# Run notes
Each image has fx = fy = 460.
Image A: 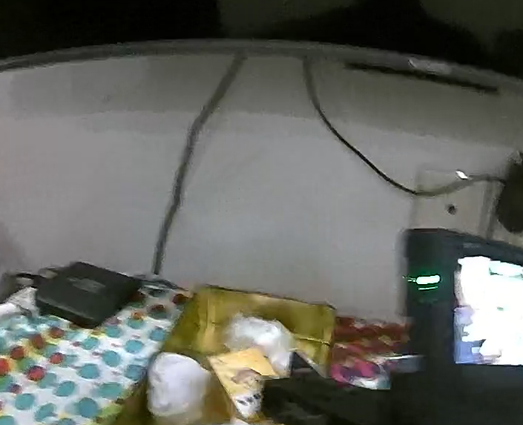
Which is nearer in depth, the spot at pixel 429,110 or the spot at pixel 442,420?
the spot at pixel 442,420
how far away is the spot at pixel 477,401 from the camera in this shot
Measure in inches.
5.7 in
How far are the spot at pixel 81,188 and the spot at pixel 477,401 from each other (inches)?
21.2 in
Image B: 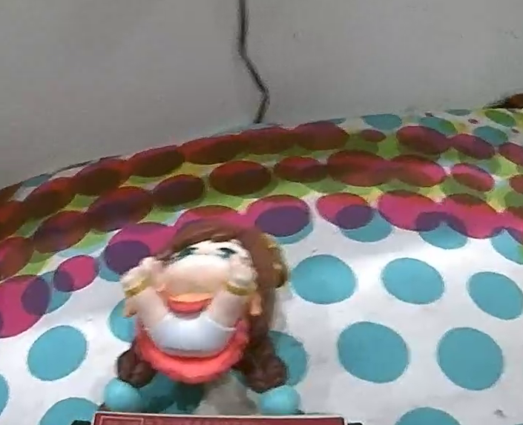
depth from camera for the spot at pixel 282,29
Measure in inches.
9.4 in
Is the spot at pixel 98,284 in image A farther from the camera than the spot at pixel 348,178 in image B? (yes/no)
yes
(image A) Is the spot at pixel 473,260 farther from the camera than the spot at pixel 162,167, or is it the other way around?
the spot at pixel 162,167
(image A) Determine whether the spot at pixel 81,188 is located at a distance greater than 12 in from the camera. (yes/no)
yes
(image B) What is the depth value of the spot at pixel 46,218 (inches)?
8.3 in
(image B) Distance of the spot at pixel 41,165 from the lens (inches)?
9.8 in
